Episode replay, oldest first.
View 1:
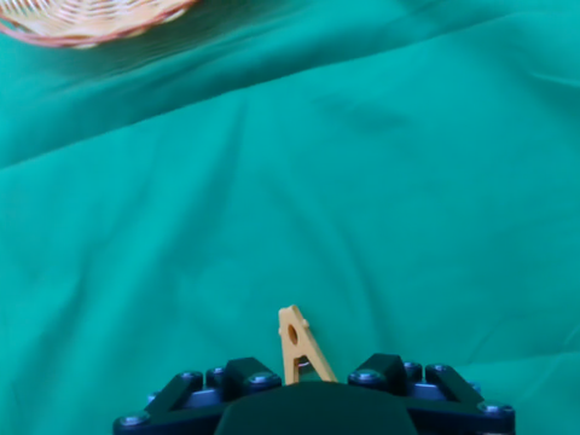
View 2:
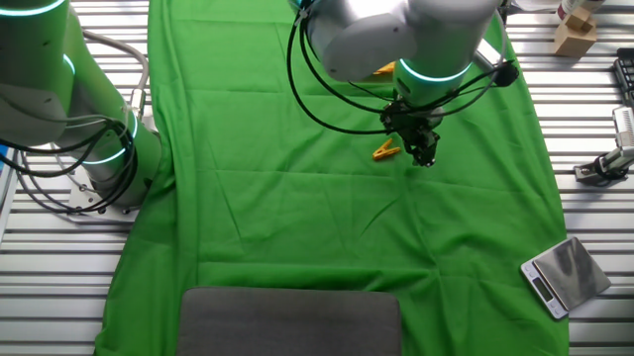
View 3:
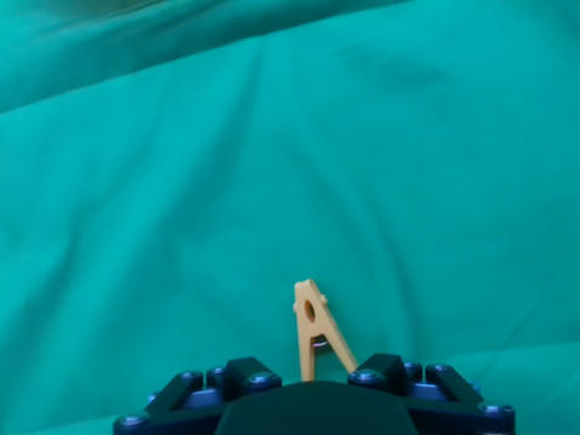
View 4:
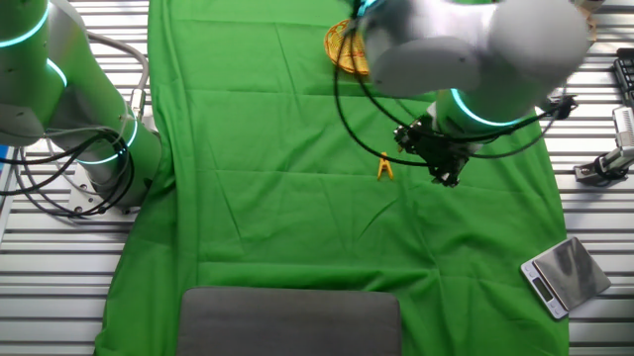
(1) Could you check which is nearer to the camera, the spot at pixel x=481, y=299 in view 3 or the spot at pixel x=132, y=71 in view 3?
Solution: The spot at pixel x=481, y=299 in view 3 sits closer.
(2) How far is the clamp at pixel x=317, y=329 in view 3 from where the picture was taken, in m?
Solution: The camera is 0.269 m from the clamp at pixel x=317, y=329 in view 3.
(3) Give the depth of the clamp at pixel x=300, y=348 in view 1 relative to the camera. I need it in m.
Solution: Roughly 0.300 m from the viewpoint.
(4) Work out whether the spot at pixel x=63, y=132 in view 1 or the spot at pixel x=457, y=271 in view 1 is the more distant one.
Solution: The spot at pixel x=63, y=132 in view 1 is deeper.
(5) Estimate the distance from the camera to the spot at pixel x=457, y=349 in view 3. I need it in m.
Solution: 0.262 m from the camera.
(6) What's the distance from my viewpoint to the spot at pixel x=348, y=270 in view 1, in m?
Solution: Somewhere near 0.305 m.
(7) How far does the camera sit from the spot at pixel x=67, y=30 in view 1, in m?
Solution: Looks like 0.336 m.
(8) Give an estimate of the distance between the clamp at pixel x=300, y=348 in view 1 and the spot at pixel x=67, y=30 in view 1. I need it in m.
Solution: 0.233 m or so.
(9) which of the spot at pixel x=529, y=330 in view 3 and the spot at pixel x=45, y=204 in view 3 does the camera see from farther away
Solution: The spot at pixel x=45, y=204 in view 3, I'd say.
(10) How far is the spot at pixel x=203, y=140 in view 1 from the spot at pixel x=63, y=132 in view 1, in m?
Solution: They're about 0.094 m apart.
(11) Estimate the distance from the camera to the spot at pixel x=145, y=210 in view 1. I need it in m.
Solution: Depth: 0.339 m.
